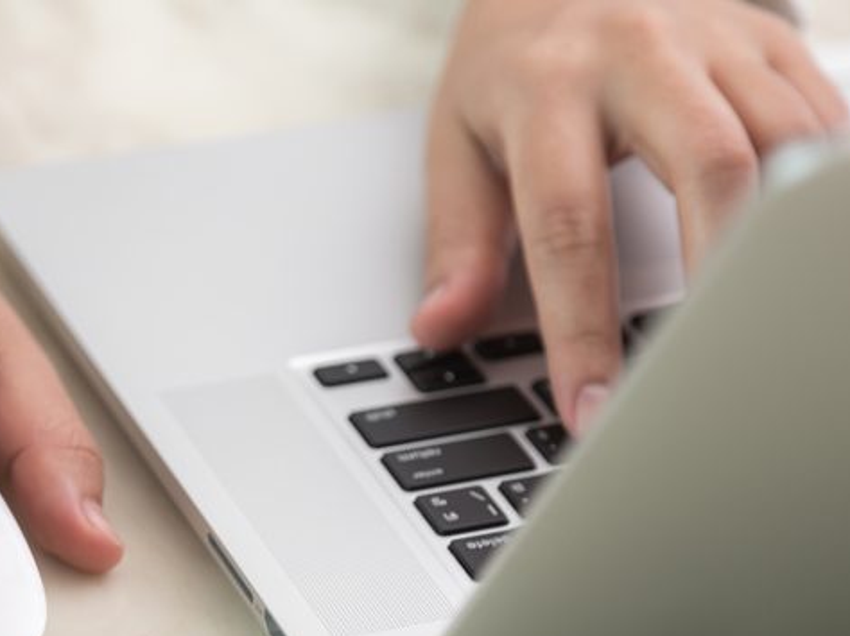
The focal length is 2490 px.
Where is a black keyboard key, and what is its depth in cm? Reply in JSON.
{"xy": [442, 416], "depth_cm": 57.0}
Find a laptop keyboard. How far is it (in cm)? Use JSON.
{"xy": [459, 432], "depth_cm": 56.5}
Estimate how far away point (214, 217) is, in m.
0.65
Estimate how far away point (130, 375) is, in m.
0.59
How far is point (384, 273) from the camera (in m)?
0.63
